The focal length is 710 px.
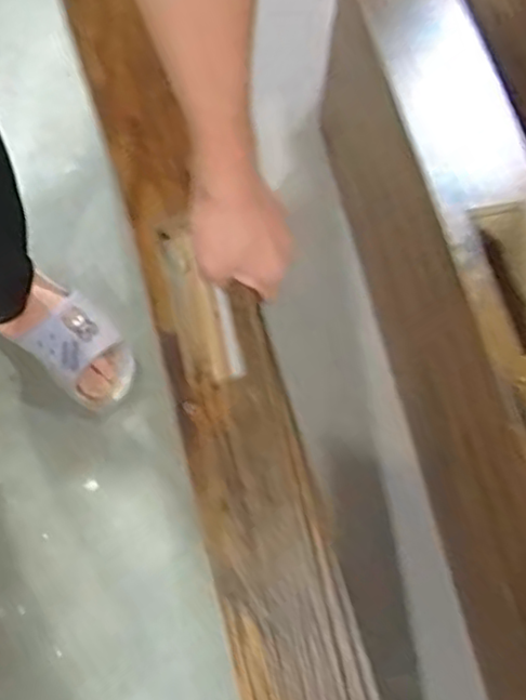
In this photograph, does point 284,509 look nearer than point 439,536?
Yes

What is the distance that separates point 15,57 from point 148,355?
55.0 cm

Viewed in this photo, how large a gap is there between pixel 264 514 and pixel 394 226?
0.295 meters

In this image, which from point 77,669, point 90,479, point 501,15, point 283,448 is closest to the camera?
point 283,448

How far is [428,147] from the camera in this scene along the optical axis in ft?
2.001

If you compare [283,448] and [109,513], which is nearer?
[283,448]

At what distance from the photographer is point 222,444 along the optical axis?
1.801ft

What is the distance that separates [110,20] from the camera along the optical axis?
1.805 feet

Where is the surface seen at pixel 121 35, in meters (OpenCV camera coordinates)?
(-0.110, -0.242, 0.549)

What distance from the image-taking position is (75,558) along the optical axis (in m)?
0.810

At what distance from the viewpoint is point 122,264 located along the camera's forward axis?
3.154ft

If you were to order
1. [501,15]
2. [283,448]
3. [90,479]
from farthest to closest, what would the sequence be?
[90,479], [501,15], [283,448]

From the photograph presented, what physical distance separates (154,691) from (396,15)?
72.7 cm

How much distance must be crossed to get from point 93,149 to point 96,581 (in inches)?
24.71

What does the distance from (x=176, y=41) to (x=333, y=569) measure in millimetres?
391

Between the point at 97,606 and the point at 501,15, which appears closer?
the point at 501,15

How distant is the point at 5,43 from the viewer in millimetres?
1111

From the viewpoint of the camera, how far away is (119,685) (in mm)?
767

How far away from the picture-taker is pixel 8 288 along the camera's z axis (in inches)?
30.85

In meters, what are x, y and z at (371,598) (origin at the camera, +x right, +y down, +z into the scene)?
(0.103, 0.240, 0.684)

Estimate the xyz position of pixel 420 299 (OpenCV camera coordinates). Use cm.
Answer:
(13.9, -4.4, 65.0)

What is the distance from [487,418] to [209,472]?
0.215 metres

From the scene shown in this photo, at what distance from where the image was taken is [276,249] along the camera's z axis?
0.511 m
